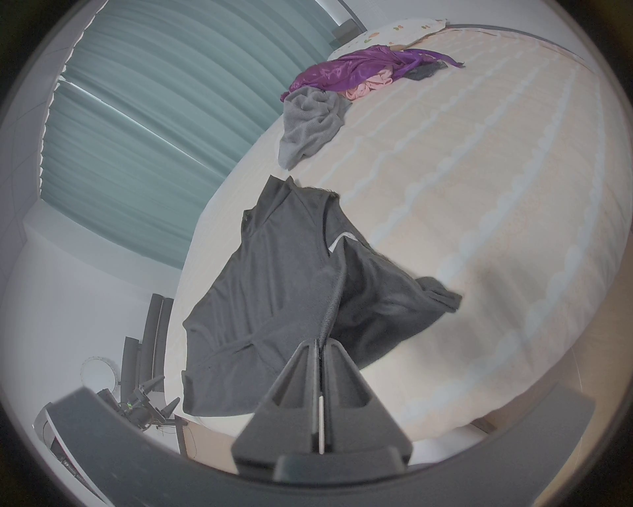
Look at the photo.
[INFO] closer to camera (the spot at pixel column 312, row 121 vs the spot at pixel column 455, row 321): the spot at pixel column 455, row 321
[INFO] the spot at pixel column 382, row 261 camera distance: 13.9 centimetres
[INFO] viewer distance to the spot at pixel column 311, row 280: 18.8 centimetres
